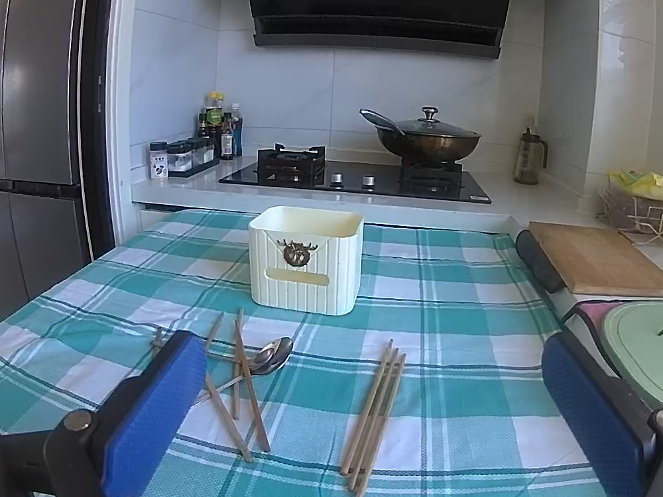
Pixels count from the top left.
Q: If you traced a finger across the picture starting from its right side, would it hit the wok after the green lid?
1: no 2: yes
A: 2
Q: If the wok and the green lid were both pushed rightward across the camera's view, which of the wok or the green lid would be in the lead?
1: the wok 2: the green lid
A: 2
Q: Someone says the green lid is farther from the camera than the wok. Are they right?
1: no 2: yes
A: 1
